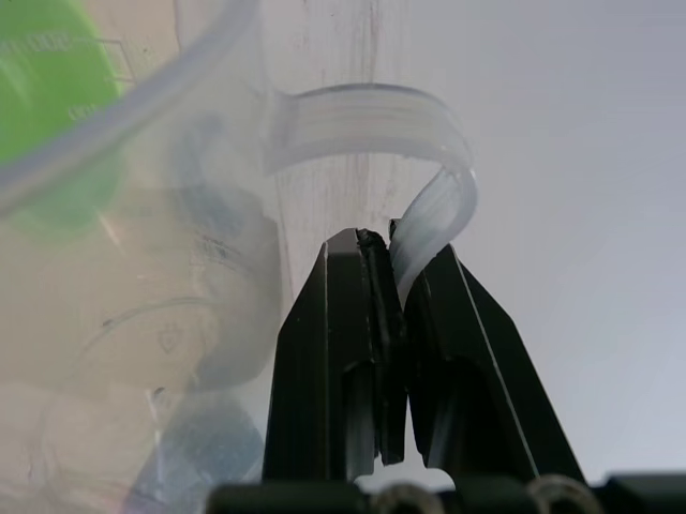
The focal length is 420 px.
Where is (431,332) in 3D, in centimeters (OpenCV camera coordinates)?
(1.3, 1.2, 6.2)

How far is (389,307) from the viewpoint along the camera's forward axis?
6.7 centimetres

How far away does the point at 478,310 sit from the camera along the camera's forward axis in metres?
0.07

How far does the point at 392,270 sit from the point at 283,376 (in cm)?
2.6

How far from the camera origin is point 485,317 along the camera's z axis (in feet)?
0.21

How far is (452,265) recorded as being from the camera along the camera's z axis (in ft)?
0.23

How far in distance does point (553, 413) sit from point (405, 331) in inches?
0.95

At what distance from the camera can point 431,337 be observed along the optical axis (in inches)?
2.43

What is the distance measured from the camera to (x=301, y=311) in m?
0.07

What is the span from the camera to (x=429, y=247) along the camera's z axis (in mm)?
70

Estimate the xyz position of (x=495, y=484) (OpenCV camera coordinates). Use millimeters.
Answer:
(19, 30, 53)

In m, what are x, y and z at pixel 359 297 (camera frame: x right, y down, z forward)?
(0.003, 0.007, 0.064)

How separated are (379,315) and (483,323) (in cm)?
1.6

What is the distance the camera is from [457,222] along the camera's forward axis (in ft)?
0.23

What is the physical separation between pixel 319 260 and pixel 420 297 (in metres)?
0.02

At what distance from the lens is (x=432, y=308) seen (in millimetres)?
64
